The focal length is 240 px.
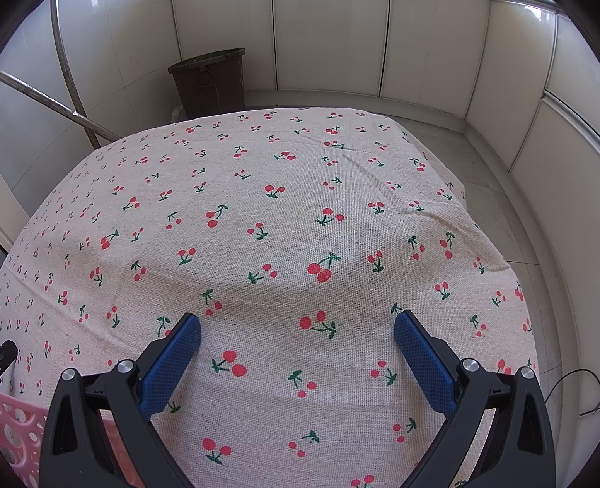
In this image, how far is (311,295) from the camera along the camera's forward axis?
124mm

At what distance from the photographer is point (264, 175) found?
18.9cm

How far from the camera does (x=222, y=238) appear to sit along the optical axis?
0.148 meters

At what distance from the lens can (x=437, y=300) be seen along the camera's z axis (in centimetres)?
12.3

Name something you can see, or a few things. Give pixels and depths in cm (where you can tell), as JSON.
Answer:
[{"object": "pink basket", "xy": [16, 432]}, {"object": "bin", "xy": [211, 83], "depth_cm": 70.8}, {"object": "thin black cable", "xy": [582, 369]}]

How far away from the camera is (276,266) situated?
134 mm

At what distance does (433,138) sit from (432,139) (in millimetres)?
21

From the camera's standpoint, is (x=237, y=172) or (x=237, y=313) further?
(x=237, y=172)

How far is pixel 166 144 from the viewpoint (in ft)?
0.797

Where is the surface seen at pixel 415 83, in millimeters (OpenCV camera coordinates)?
(564, -795, 864)

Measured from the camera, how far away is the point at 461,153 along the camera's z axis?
0.874 meters

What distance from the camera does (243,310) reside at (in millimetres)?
121

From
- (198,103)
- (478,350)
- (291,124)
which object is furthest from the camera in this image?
(198,103)

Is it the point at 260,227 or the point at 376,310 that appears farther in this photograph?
the point at 260,227

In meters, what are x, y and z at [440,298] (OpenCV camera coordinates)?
(0.086, 0.033, 0.123)

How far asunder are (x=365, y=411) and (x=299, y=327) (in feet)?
0.182

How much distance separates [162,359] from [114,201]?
195mm

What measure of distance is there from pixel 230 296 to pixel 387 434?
111 mm
